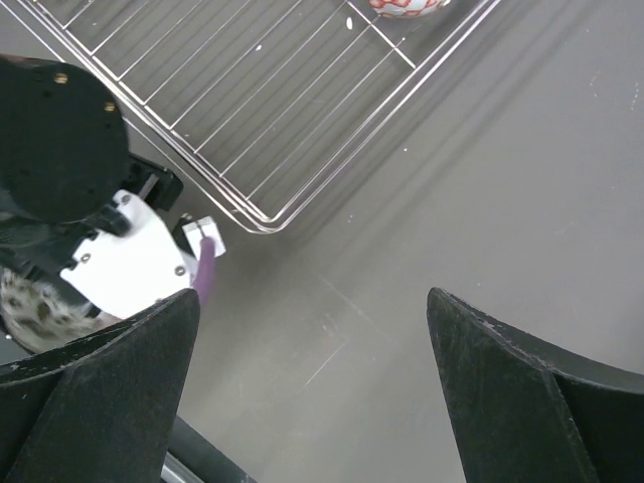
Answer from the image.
What distance is pixel (315, 416) from the camera at, in centimeters? Answer in JSON.
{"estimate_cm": 36.6}

In this picture, how far from the camera is pixel (584, 40), in centimeters? Answer in JSON.
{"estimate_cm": 40.1}

Distance of pixel (293, 176) relative to pixel (487, 209), in centimeters? Answer in JSON.
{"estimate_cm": 19.3}

